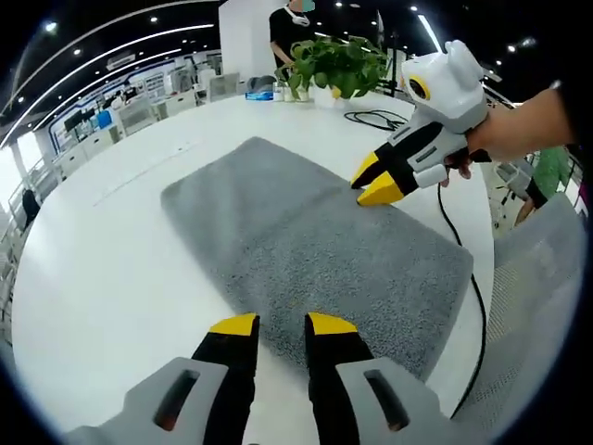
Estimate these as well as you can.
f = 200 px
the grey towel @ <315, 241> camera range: 17.1 centimetres
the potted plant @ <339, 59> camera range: 43.6 centimetres
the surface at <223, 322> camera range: 9.1 centimetres
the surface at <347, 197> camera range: 21.4 centimetres
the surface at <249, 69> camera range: 228.1 centimetres
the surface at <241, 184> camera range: 23.5 centimetres
